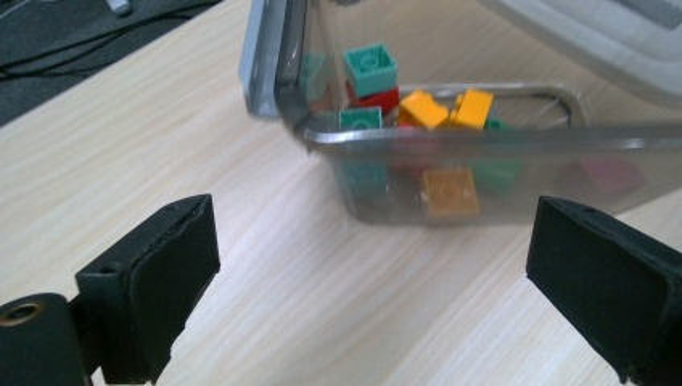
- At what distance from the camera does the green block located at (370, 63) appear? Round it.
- The camera is 0.26 m from the green block located at (370, 63).
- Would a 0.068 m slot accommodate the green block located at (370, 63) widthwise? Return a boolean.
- true
